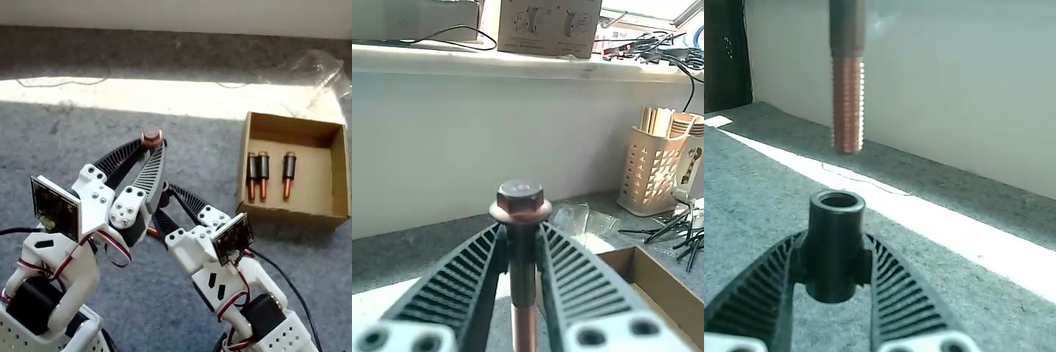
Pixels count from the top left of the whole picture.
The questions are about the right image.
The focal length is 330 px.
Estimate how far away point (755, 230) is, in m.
0.359
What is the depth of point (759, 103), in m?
0.777
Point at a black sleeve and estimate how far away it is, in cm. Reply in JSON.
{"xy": [836, 239], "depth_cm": 10.8}
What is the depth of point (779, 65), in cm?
69.9
